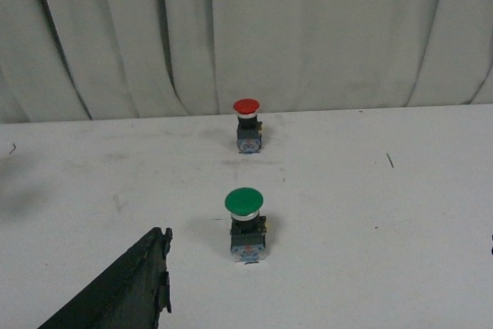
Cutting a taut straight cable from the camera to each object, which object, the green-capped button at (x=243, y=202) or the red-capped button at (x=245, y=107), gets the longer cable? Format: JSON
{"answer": "the red-capped button"}
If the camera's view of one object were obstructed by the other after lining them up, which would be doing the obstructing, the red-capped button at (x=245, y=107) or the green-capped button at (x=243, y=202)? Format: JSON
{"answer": "the green-capped button"}
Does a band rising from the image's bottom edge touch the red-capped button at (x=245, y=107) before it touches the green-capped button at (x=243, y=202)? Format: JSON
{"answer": "no"}
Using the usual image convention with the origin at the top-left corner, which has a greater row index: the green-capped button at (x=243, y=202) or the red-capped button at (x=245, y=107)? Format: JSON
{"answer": "the green-capped button"}
